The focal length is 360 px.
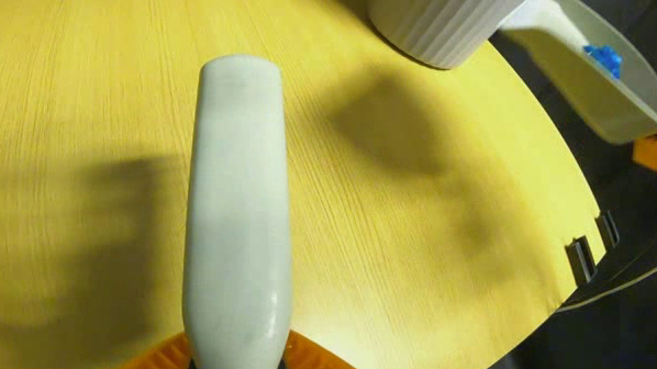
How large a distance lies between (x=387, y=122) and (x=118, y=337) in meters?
0.345

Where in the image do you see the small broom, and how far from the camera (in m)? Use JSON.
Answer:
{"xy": [238, 209], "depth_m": 0.112}

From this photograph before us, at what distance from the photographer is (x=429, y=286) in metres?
0.306

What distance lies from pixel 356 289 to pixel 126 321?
0.582 ft

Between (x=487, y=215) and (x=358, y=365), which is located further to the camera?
(x=487, y=215)

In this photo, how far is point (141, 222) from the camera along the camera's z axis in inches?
9.05

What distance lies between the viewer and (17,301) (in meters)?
0.160

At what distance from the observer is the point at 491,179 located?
0.416 m

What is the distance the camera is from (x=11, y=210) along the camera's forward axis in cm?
18.5

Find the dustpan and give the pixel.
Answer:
(589, 60)

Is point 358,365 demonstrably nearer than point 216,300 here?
No

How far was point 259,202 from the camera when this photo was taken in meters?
0.115

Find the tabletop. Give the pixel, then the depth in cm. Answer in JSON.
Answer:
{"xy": [1, 209], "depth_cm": 18.1}

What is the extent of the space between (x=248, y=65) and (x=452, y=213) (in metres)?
0.290

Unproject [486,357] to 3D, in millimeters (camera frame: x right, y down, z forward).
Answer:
(177, 196, 297)

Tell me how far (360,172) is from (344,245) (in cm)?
8.4

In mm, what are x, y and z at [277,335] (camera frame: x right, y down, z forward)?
(-14, 55, 102)

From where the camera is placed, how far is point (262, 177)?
0.392 feet

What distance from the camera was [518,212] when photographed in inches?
16.21
